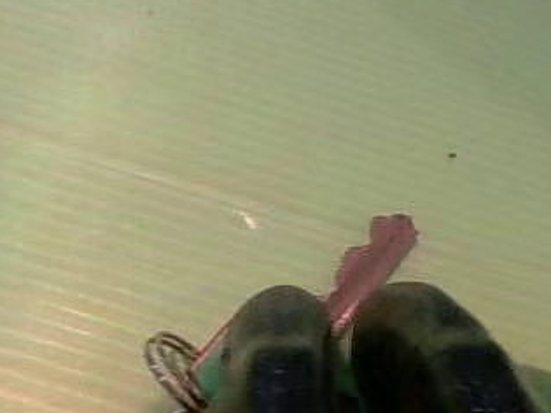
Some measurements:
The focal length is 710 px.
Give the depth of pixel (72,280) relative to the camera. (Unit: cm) Maybe 11.6 cm.
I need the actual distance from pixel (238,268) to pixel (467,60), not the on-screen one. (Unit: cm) Around 6.5 cm, point to point.
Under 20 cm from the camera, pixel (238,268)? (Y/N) Y.
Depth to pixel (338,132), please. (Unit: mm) Looks like 135 mm.
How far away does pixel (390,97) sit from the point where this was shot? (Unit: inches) Around 5.5 in.
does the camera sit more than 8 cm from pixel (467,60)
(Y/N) Y.
